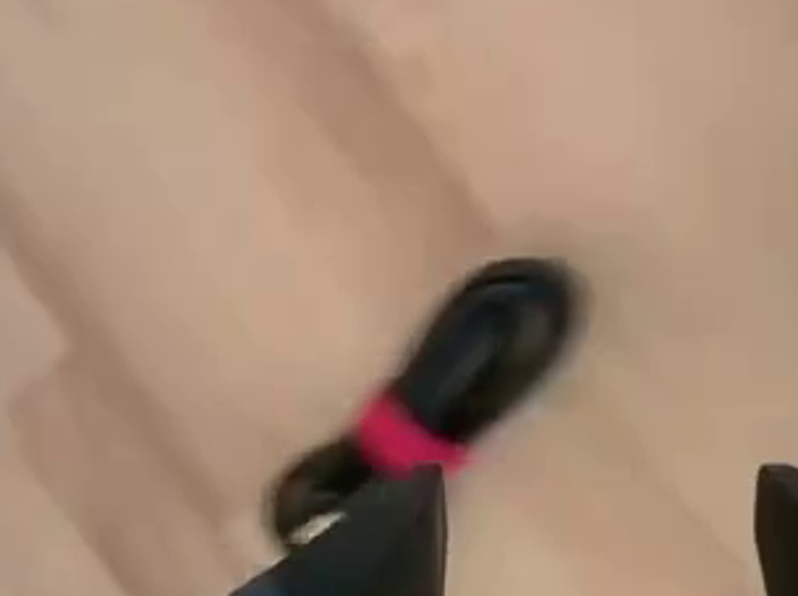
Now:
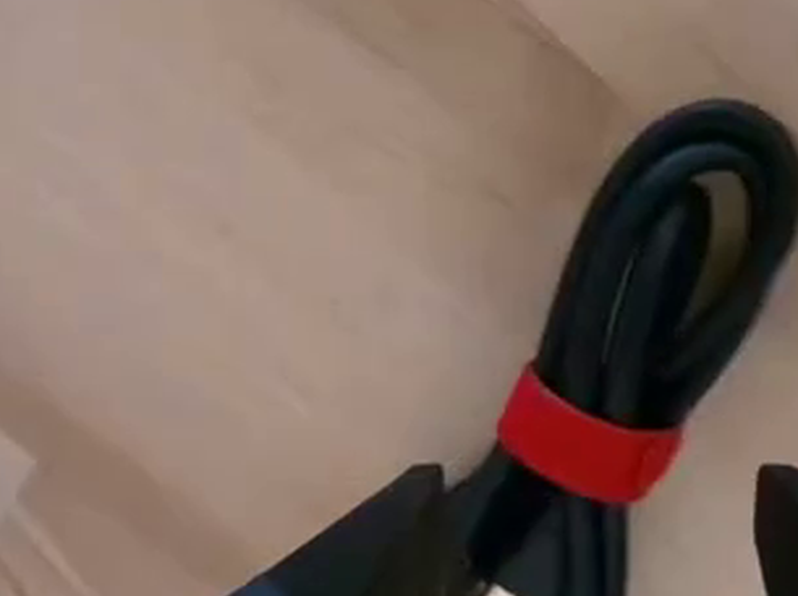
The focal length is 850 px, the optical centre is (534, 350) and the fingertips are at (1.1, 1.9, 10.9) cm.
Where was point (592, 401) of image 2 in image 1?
[422, 416]
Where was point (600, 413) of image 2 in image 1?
[423, 423]
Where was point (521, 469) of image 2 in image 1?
[369, 444]
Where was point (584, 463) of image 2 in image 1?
[406, 450]
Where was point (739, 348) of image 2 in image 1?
[521, 408]
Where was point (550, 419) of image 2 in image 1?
[394, 420]
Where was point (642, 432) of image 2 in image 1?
[443, 440]
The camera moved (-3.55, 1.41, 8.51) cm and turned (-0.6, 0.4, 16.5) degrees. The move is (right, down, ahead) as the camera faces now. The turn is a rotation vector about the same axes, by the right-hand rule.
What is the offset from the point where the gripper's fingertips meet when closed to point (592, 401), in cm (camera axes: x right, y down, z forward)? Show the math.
Same point in image 1: (422, 416)
Lens distortion: small
Corrected for the turn = (422, 416) rotated by (0.6, -0.4, -16.5) degrees = (438, 437)
Shift in x = 438 - 592 = -154 px
Pixels from centre = 438 - 534 = -96 px
Depth = (focal length * move right - pixels from centre * move ahead) / shift = (850 * (-3.55) - (-96) * 8.51) / (-154) = (-3017.5 - (-816.96)) / (-154) = -2200.54 / (-154) = 14.3 cm
Right of the camera = (x - centre x) * depth / focal length = (592 - 534) * 14.3 / 850 = 1.0 cm
Down from the camera = (y - centre y) * depth / focal length = (401 - 350) * 14.3 / 850 = 0.9 cm
From the fingertips = (right, down, depth) - fingertips = (1.0, 0.9, 14.3) - (1.1, 1.9, 10.9) = (-0.1, -1.0, 3.4) cm
If I closed now, would that point be between the fingertips? no
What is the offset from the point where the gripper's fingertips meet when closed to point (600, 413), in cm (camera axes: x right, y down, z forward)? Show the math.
Same point in image 1: (423, 423)
Lens distortion: small
Corrected for the turn = (423, 423) rotated by (0.6, -0.4, -16.5) degrees = (441, 444)
Shift in x = 441 - 600 = -159 px
Pixels from centre = 441 - 534 = -93 px
Depth = (focal length * move right - pixels from centre * move ahead) / shift = (850 * (-3.55) - (-93) * 8.51) / (-159) = (-3017.5 - (-791.43)) / (-159) = -2226.07 / (-159) = 14.0 cm
Right of the camera = (x - centre x) * depth / focal length = (600 - 534) * 14.0 / 850 = 1.1 cm
Down from the camera = (y - centre y) * depth / focal length = (413 - 350) * 14.0 / 850 = 1.0 cm
From the fingertips = (right, down, depth) - fingertips = (1.1, 1.0, 14.0) - (1.1, 1.9, 10.9) = (0.0, -0.9, 3.1) cm
If I closed now, would that point be between the fingertips? no
